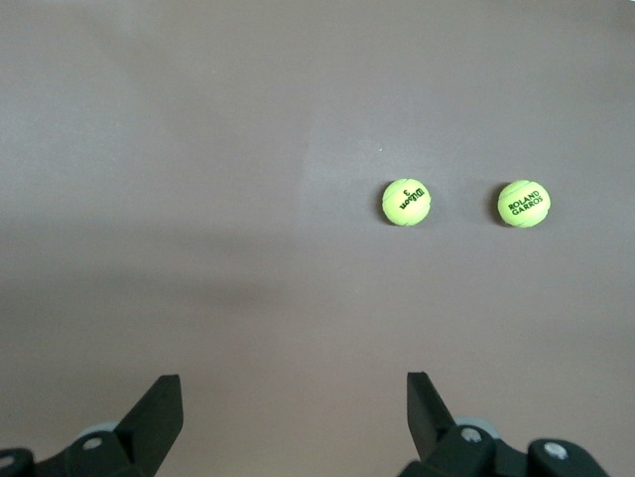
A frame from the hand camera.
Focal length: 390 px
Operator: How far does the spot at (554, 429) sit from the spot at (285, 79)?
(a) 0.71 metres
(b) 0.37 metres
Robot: (a) 0.71 metres
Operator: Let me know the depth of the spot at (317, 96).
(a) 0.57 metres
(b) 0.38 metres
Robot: (a) 0.57 metres
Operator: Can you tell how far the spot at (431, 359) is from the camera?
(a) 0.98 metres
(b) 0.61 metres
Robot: (b) 0.61 metres
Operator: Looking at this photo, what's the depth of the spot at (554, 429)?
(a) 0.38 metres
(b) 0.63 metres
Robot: (b) 0.63 metres
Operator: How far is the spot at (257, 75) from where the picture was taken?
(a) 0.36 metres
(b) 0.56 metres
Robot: (b) 0.56 metres
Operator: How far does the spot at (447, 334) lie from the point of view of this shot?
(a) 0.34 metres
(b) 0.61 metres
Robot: (b) 0.61 metres
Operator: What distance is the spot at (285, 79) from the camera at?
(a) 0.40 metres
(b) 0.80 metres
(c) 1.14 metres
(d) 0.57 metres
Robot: (d) 0.57 metres
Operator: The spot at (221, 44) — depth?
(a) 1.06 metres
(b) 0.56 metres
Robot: (b) 0.56 metres
